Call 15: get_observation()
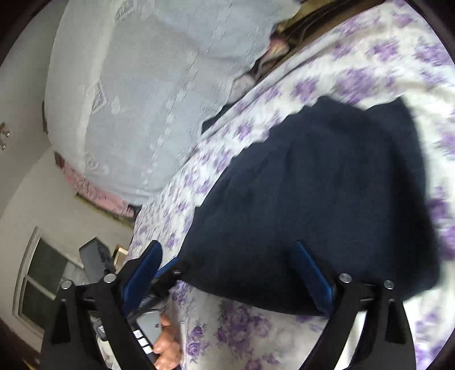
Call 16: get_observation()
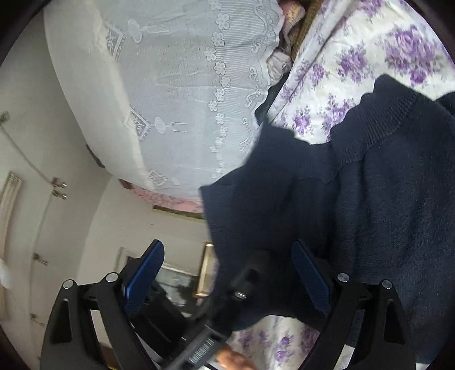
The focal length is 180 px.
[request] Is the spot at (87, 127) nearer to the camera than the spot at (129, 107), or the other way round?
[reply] the spot at (129, 107)
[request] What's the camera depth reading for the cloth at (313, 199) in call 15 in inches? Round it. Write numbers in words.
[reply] five inches
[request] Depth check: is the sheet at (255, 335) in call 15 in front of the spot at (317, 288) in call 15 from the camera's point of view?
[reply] no
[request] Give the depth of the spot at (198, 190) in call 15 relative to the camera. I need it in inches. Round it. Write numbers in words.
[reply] seventeen inches
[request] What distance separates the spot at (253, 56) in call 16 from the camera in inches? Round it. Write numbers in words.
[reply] fourteen inches
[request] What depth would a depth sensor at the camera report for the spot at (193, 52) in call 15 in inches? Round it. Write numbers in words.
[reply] sixteen inches
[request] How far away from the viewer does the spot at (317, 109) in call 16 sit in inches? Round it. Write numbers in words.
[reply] nine inches
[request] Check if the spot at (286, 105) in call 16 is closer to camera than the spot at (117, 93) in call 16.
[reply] yes
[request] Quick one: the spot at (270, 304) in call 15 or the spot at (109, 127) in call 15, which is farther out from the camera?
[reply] the spot at (109, 127) in call 15
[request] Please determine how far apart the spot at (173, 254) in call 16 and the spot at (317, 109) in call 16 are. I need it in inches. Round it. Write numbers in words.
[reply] seventy-nine inches
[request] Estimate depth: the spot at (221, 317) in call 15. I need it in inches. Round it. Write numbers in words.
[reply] six inches
